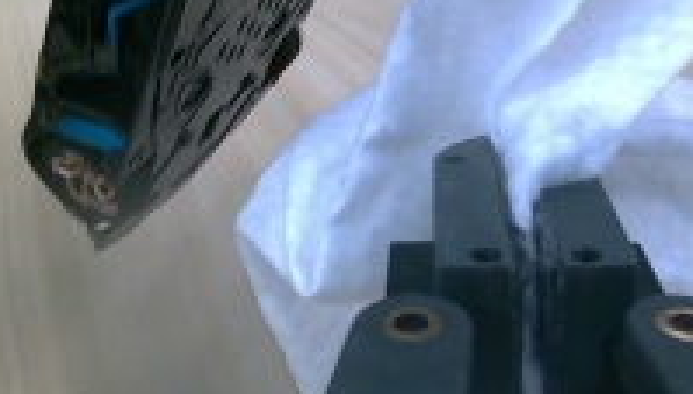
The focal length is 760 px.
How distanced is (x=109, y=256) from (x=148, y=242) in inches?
0.50

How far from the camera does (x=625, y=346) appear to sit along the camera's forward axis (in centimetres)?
6.7

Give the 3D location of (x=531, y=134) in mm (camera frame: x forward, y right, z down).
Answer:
(98, 24, -8)

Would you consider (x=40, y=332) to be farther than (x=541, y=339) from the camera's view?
Yes

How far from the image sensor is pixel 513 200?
9.2 cm

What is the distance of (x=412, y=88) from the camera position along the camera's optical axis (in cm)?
10.5

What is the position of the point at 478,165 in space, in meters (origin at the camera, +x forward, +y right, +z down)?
(0.096, 0.017, -0.004)

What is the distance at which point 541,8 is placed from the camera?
0.103m

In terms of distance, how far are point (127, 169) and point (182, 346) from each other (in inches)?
2.98

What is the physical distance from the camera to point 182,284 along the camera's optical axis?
0.227 meters

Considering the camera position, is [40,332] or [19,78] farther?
[19,78]

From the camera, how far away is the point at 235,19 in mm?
133

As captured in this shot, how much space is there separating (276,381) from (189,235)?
6.7 centimetres

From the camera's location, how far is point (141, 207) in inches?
6.75

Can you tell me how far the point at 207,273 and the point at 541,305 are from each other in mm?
159

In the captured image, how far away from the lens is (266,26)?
0.150 meters

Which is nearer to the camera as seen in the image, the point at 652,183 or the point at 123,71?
the point at 652,183

